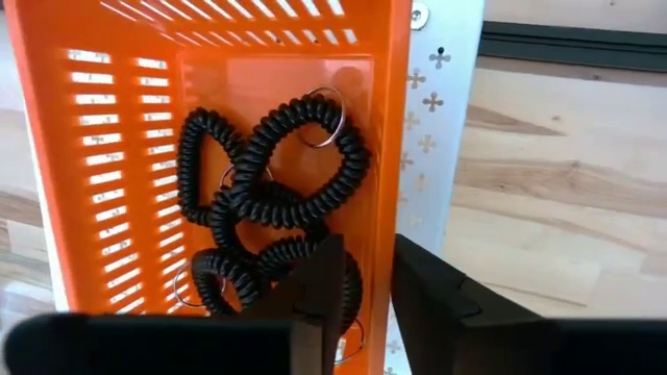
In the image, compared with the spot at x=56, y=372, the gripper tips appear higher.
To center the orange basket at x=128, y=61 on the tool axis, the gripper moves 9.8 centimeters left and 5.6 centimeters up.
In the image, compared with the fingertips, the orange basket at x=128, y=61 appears higher.
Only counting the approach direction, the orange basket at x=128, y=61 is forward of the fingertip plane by 5.7 centimeters.
